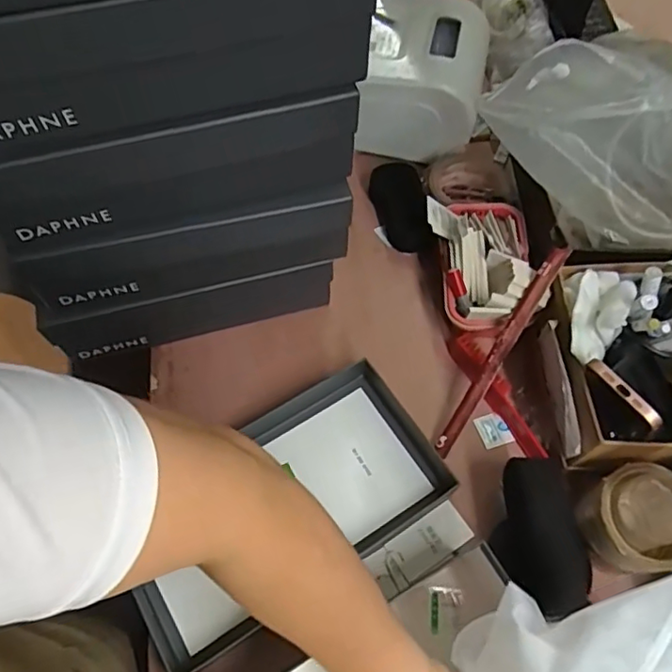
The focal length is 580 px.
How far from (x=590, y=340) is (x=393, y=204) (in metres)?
0.320

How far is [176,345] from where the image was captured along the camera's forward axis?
0.662 meters

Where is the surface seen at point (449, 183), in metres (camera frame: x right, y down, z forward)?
(0.149, -0.201, 0.762)

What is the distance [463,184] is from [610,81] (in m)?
0.213

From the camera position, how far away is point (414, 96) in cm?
68.0

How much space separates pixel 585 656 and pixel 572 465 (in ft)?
0.785

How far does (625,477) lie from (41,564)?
1.608 feet

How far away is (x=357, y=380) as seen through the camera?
2.068 feet

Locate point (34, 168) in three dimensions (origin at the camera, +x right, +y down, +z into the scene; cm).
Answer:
(-21.3, -11.8, 40.9)

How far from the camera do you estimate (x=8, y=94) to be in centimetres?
36.5

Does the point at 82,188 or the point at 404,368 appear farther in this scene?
the point at 404,368

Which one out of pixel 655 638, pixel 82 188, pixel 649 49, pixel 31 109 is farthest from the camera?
pixel 649 49

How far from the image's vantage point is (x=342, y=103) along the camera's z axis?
1.466 ft

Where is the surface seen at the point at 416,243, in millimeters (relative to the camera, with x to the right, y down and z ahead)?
(101, -117, 731)

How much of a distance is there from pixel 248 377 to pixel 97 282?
21.0 centimetres

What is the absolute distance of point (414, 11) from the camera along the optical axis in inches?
28.28

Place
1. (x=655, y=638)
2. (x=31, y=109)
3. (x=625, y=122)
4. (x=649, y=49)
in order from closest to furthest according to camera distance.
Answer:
(x=655, y=638)
(x=31, y=109)
(x=625, y=122)
(x=649, y=49)

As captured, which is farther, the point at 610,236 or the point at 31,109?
the point at 610,236

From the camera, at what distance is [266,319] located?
26.63 inches

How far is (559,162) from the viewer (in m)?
0.562

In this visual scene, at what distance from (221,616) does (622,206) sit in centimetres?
54.4

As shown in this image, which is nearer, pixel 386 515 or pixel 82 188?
pixel 82 188

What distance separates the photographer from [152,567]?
262 millimetres
